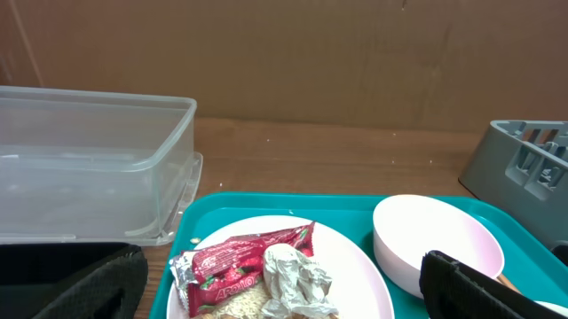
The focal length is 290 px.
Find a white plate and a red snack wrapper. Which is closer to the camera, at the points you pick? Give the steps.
White plate: pixel (359, 296), depth ~ 26.3 cm
Red snack wrapper: pixel (227, 265), depth ~ 23.4 cm
Comparison: 23.4 < 26.3
Closer to the camera: red snack wrapper
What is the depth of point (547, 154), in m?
0.333
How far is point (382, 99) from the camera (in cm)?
60.4
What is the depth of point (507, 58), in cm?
57.3
